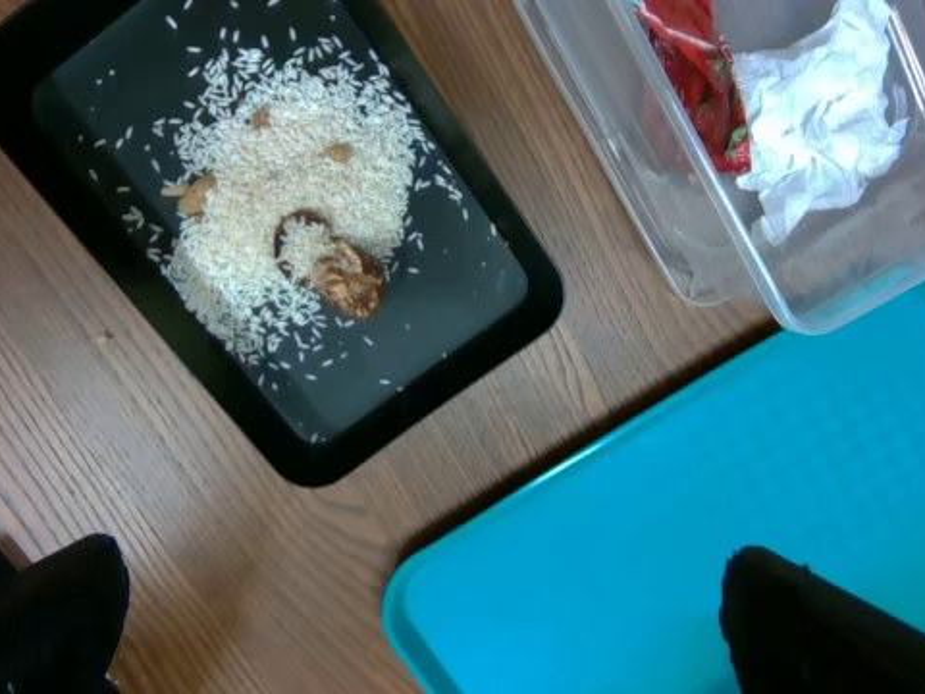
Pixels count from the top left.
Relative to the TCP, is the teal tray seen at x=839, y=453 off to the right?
yes
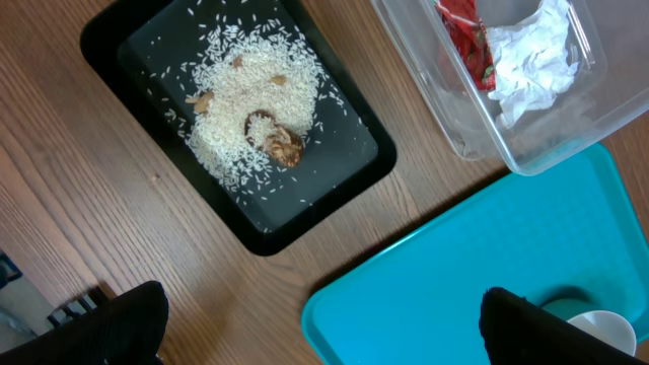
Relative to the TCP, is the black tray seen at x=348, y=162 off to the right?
yes
